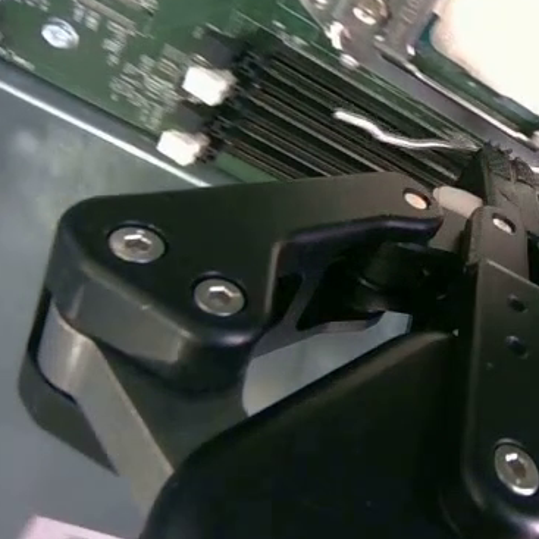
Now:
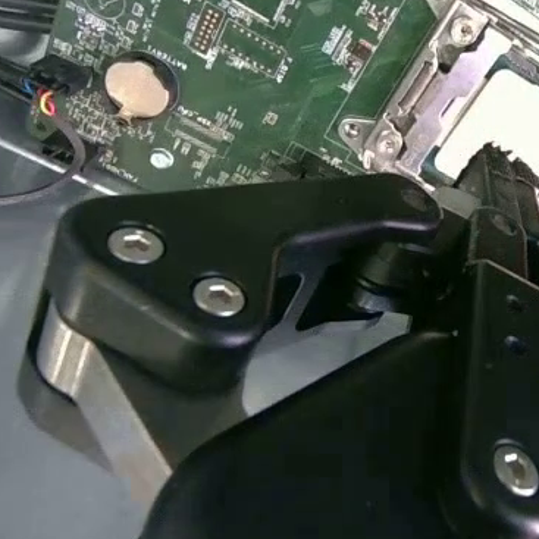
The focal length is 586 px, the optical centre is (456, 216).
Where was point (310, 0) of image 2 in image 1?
out of view
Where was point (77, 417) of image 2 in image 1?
on the gripper
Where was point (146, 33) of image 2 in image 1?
out of view
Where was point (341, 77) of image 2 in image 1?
out of view
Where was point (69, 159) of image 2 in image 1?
out of view
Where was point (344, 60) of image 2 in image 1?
out of view
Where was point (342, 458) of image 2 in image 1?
on the gripper
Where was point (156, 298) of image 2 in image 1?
on the gripper
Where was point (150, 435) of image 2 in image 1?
on the gripper
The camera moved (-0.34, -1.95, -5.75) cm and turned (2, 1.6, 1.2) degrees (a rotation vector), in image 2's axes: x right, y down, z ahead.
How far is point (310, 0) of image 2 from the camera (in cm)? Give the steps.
In image 1: out of view, so can't triangulate
Estimated depth ~ 18.0 cm
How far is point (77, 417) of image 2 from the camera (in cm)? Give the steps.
In image 1: it moves with the camera, so can't triangulate
Estimated depth ~ 7.5 cm
